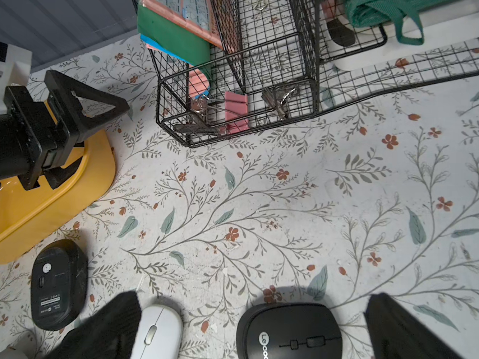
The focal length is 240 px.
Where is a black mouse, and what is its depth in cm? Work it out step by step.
Pixel: (287, 342)
Endpoints: (237, 347), (342, 340)
Size in pixels = √((342 - 237)² + (347 - 340)²) = 105 px
True size ≈ 9.7 cm
Distance = focal length × true size / size in pixels = 240 × 9.7 / 105 = 22.2 cm
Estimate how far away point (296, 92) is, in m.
0.330
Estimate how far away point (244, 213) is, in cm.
29.7
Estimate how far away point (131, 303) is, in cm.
8.9
